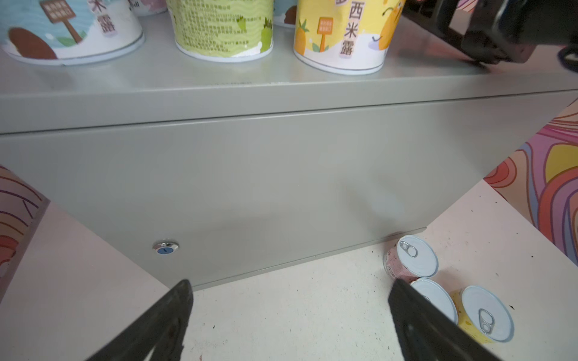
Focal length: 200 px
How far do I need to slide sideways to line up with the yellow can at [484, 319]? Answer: 12.3 inches right
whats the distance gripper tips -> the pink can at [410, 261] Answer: 14.3 inches
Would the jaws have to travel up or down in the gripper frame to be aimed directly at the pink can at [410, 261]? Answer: Down
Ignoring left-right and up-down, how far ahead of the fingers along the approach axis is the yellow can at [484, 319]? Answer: 5.0 inches
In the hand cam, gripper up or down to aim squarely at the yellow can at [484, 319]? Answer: Down
